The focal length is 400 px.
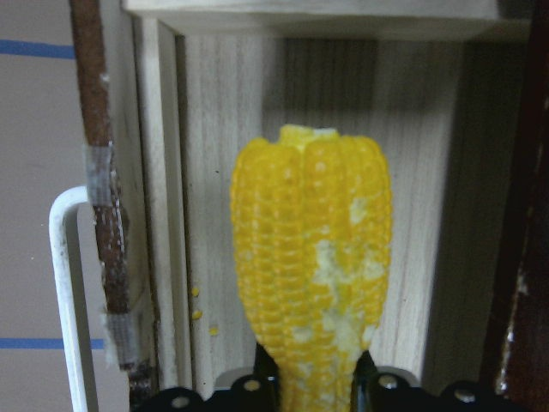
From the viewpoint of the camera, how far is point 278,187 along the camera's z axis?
0.350 feet

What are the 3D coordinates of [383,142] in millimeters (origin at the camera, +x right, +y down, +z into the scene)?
(55, -34, 206)

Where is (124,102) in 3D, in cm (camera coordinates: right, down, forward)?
(-5.3, -3.7, 13.9)

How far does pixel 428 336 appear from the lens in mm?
235

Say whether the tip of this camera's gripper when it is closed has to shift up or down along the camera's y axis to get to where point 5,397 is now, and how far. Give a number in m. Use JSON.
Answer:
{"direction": "down", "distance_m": 0.110}

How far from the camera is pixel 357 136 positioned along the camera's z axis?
0.670 feet

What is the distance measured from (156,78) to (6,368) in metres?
0.325

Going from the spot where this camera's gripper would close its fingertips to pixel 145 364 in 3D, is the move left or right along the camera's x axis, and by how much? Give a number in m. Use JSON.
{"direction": "left", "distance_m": 0.066}

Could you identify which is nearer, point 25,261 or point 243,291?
point 243,291

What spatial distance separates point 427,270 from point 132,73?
18.0 centimetres

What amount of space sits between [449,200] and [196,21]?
0.154 m

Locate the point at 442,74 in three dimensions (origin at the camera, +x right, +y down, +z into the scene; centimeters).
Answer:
(8.2, -6.6, 19.8)

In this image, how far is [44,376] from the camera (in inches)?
13.66

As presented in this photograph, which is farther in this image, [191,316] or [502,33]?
[191,316]

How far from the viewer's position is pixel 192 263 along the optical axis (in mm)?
214

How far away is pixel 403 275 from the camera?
0.224 m

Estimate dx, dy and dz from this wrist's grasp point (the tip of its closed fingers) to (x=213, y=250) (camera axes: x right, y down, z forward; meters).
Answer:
(-0.046, -0.035, 0.053)

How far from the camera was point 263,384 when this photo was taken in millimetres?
114

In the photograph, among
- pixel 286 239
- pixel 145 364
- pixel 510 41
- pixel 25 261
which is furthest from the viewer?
pixel 25 261

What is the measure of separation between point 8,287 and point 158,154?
25.4cm

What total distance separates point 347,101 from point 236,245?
0.113 meters

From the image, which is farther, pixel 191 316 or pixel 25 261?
pixel 25 261

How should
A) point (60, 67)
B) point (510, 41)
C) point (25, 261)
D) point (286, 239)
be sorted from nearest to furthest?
point (286, 239) → point (510, 41) → point (60, 67) → point (25, 261)

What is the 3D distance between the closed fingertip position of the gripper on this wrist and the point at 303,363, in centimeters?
4.6

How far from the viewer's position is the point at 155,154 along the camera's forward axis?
6.33 inches

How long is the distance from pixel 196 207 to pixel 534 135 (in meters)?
0.149

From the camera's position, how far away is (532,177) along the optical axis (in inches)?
4.99
